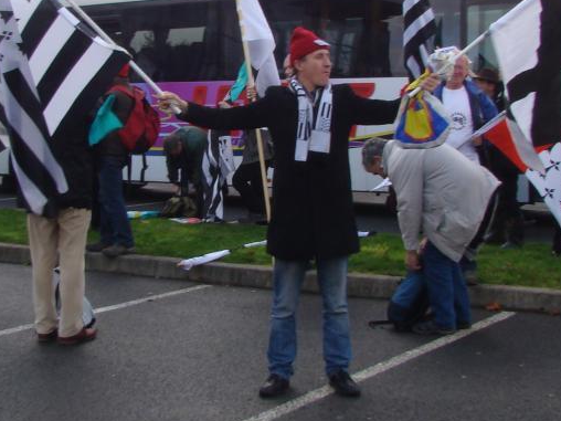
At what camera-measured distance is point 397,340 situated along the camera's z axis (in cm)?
718

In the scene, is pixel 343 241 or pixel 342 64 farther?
pixel 342 64

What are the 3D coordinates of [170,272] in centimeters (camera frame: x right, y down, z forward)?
(-106, 59, 984)

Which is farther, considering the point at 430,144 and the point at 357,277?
the point at 357,277

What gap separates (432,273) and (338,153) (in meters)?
1.73

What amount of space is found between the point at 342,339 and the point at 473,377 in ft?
2.98

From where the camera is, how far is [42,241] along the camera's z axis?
7.29 meters

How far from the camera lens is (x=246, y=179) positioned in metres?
12.3

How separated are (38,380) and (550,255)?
5.15 metres

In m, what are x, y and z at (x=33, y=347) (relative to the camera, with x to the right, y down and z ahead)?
(-1.74, 0.96, 7.19)

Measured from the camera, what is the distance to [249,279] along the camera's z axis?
9331 millimetres

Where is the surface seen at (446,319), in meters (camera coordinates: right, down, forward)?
(1.16, 0.76, 7.25)

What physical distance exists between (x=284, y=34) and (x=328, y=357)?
32.0 ft

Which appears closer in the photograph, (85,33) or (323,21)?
(85,33)

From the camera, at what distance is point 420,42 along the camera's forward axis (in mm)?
10196

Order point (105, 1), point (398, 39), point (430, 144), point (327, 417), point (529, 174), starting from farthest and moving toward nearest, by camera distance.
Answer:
point (105, 1), point (398, 39), point (529, 174), point (430, 144), point (327, 417)

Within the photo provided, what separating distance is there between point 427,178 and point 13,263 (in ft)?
18.3

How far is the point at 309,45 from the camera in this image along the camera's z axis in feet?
19.0

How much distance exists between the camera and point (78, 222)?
23.7ft

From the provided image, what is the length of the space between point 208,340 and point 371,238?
12.6 ft

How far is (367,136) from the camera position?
45.0 ft

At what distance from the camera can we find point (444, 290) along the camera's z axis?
721cm

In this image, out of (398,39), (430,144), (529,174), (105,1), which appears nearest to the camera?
(430,144)
